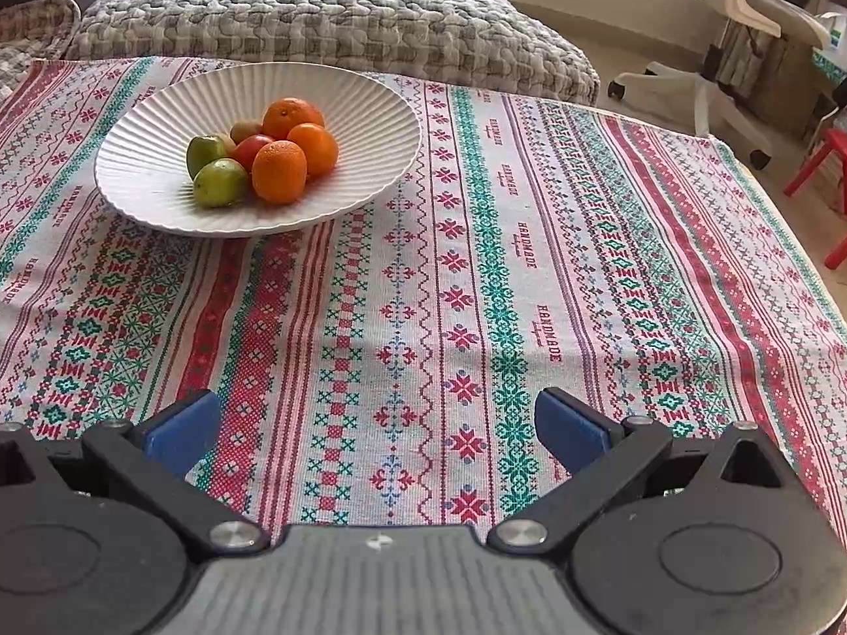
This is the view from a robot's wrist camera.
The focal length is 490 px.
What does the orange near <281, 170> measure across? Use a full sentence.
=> The width across the orange near <281, 170> works out to 32 millimetres.
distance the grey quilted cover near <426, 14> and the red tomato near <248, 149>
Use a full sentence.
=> The distance separating the grey quilted cover near <426, 14> and the red tomato near <248, 149> is roughly 286 millimetres.
